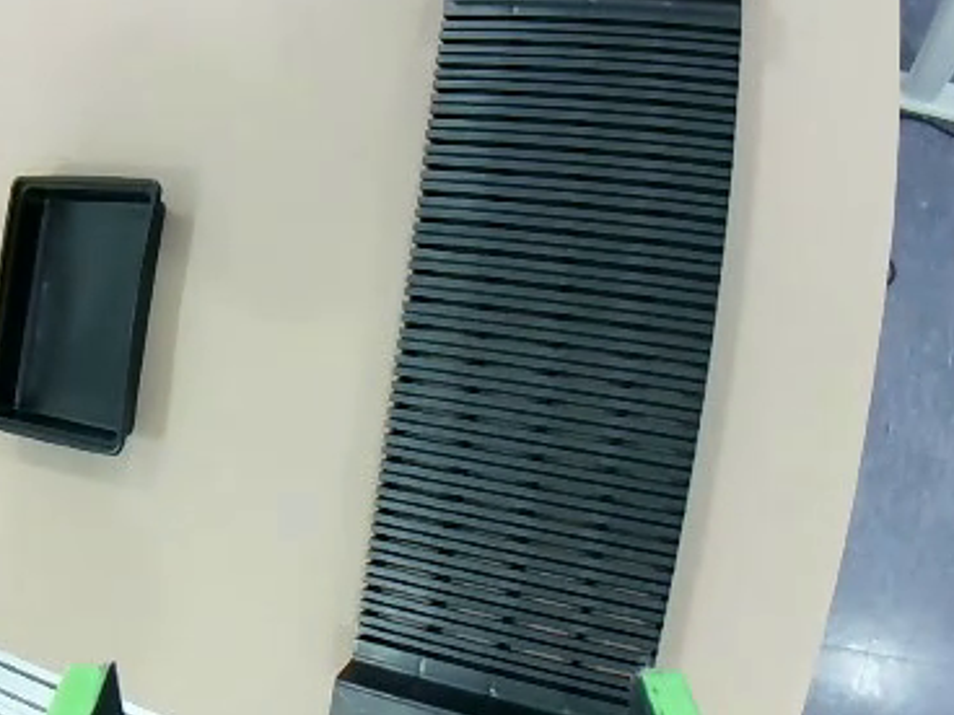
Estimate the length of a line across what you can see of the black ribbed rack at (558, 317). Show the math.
Actual size ≈ 17.6 cm
Opposite edges: (403, 331), (706, 373)
Size in pixels = √((706 - 403)² + (373 - 331)²) = 306 px
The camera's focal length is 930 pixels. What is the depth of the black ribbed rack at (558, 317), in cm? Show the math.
Distance from the camera = focal length × actual size / size in pixels = 930 × 17.6 / 306 = 53.5 cm
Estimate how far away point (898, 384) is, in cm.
120.9
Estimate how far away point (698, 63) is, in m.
0.47
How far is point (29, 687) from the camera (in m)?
0.87
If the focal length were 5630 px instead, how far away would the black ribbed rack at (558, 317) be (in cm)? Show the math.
Distance from the camera = focal length × actual size / size in pixels = 5630 × 17.6 / 306 = 323.8 cm
